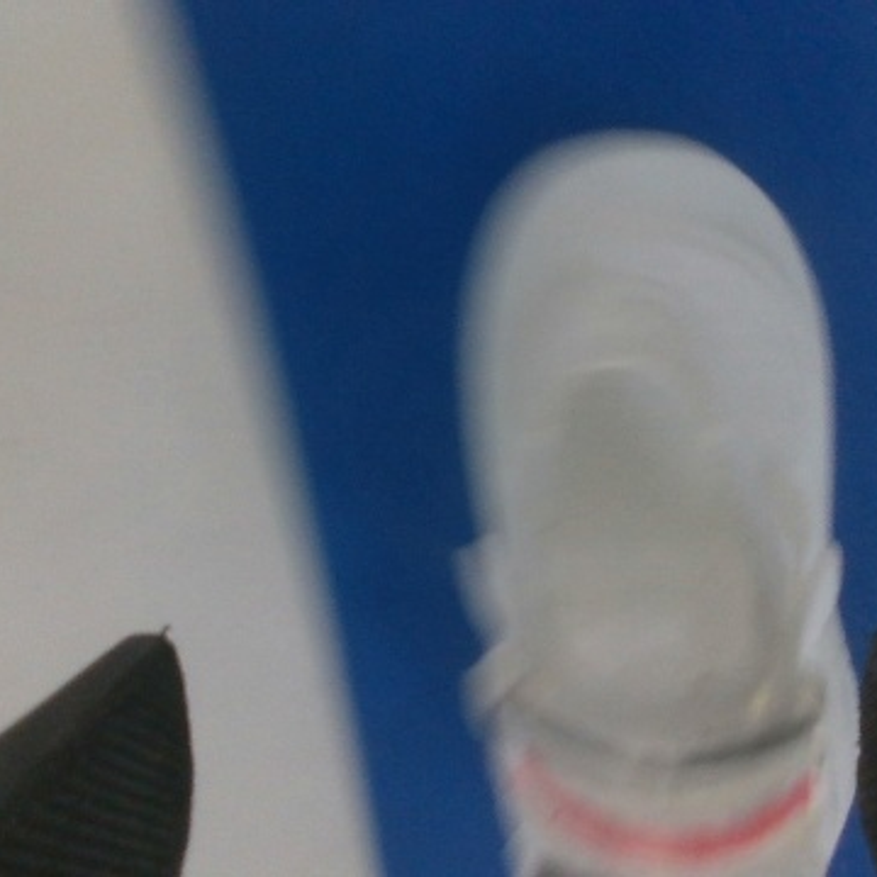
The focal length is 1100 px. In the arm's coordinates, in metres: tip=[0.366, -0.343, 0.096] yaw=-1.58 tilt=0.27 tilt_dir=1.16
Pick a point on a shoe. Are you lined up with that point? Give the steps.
Shoe: at (651, 607)
Going straight down, the gripper lands at: (621, 485)
Gap right in the picture ≈ 0.005 m
Gap up in the picture ≈ -0.024 m
Picture right, in the arm's axes = (cos(yaw), sin(yaw)) = (cos(-1.58), sin(-1.58)) = (-0.009, -1.000)
Picture up, in the arm's axes = (-sin(yaw), cos(yaw)) = (1.000, -0.009)
Move = gap right × picture right + gap up × picture up = 0.005 × (-0.009, -1.000) + (-0.024) × (1.000, -0.009) = (-0.024, -0.005) m
Target = tip + move = (0.366, -0.343) + (-0.024, -0.005) = (0.342, -0.348) m
Length of the move = √((-0.024)² + (-0.005)²) = 0.025 m
Lined up (within 0.02 m)? 0.025 ≥ 0.02, so no
